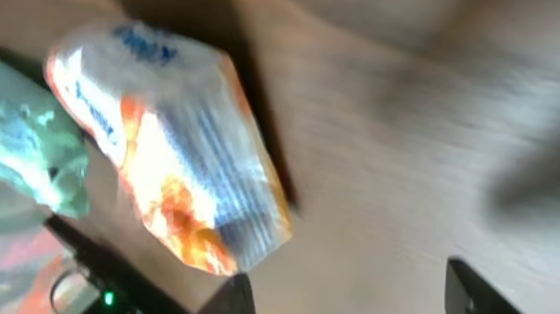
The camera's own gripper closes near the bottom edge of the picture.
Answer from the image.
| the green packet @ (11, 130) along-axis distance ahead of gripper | 12.2cm. |
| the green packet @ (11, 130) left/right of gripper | Left. |
